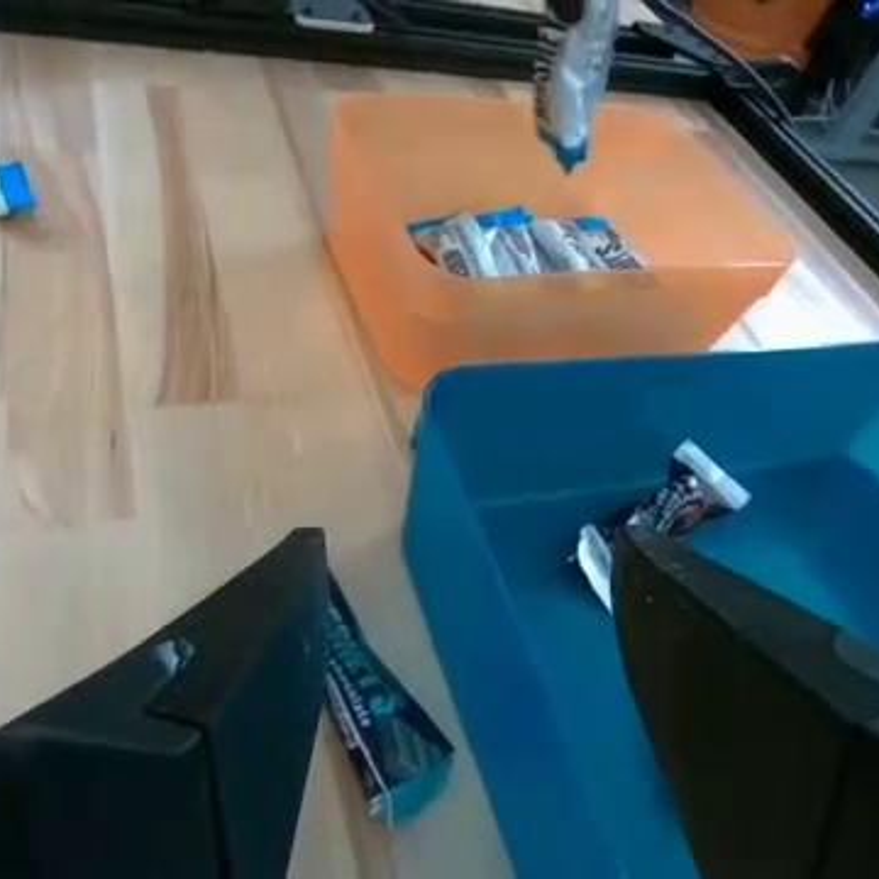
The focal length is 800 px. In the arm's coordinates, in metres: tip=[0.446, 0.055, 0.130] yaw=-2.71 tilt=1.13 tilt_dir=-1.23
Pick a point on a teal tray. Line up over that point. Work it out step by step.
Teal tray: pixel (868, 543)
Spot straight below the gripper: (352, 859)
Offset right in the image ≈ 0.212 m
Offset up in the image ≈ 0.135 m
Image right, in the arm's axes = (cos(yaw), sin(yaw)) = (cos(-2.71), sin(-2.71)) = (-0.908, -0.418)
Image up, in the arm's axes = (-sin(yaw), cos(yaw)) = (0.418, -0.908)
Move = offset right · image right + offset up · image up = 0.212 · (-0.908, -0.418) + 0.135 · (0.418, -0.908) = (-0.136, -0.211) m
Goal = tip + move = (0.446, 0.055) + (-0.136, -0.211) = (0.310, -0.156) m
Length of the move = √((-0.136)² + (-0.211)²) = 0.251 m
Lined up to begin with (within 0.02 m)? 0.251 ≥ 0.02, so no
